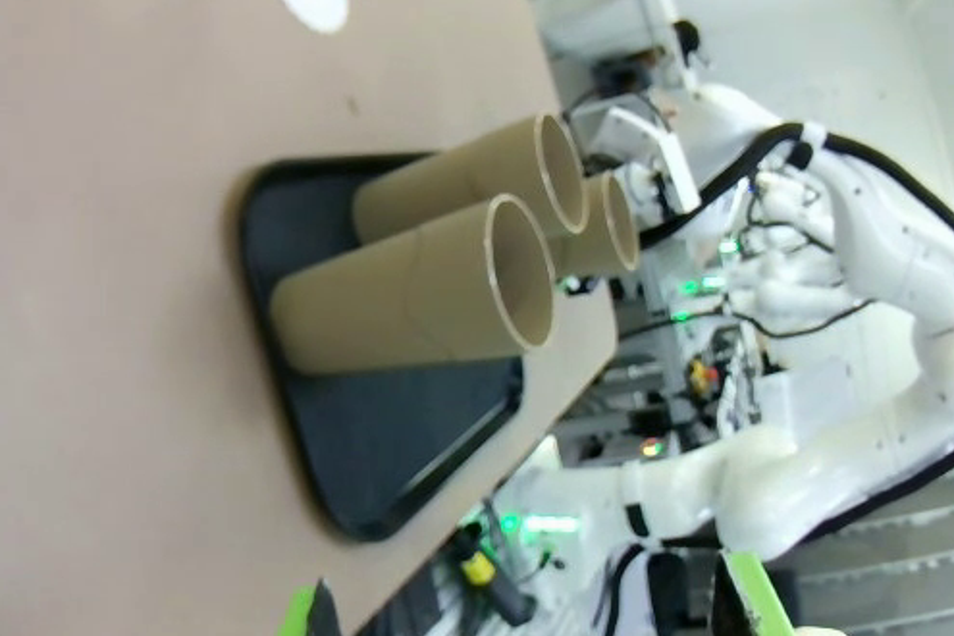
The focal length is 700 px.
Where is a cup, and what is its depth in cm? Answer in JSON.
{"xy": [455, 288], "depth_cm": 34.5}
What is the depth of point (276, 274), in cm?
43.3
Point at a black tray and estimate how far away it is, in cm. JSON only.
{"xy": [382, 436], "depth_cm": 50.0}
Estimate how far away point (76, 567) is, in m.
0.275
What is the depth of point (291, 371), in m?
0.429
